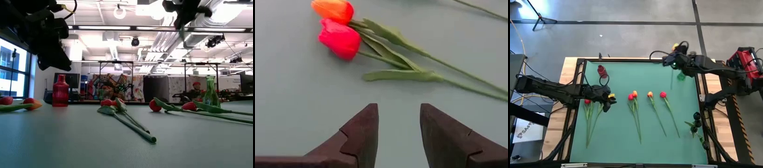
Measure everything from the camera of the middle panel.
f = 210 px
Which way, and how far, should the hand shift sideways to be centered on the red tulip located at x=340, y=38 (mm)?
52 mm to the left
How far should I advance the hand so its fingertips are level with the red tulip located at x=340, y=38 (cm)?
11.7 cm
